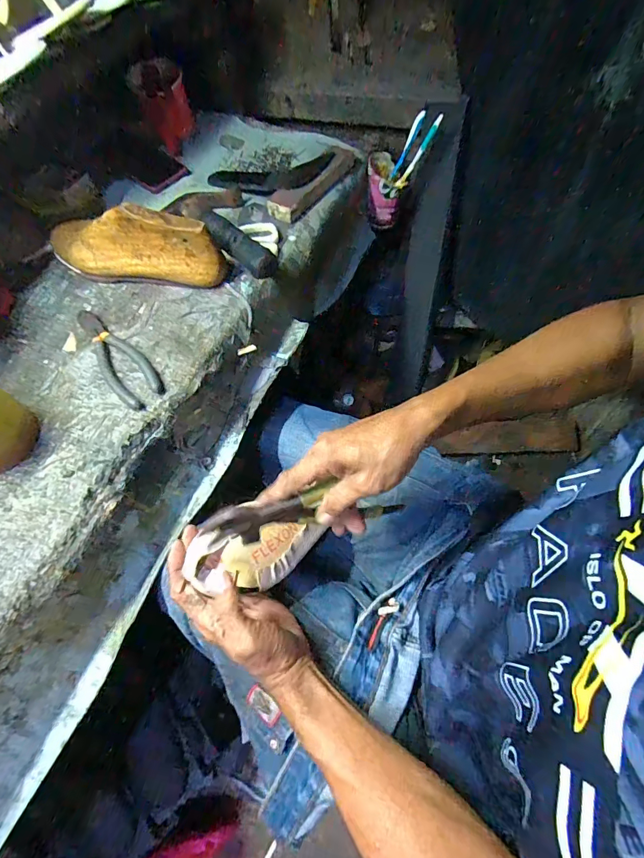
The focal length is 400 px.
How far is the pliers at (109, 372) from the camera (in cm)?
48.3
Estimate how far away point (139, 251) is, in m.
0.48
